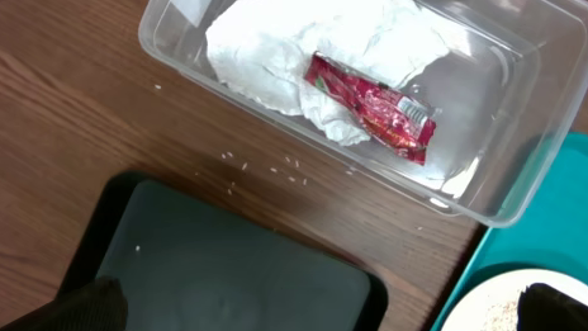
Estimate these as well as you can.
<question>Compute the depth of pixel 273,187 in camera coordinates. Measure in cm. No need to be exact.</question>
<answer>41 centimeters</answer>
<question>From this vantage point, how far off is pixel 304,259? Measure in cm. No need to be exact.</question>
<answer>40 centimeters</answer>
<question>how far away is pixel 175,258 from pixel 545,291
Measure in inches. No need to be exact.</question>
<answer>15 inches</answer>
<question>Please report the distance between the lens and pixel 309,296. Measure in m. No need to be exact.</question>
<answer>0.40 meters</answer>
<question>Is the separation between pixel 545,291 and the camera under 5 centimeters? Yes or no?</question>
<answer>No</answer>
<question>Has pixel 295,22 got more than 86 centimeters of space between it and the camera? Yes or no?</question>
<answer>No</answer>
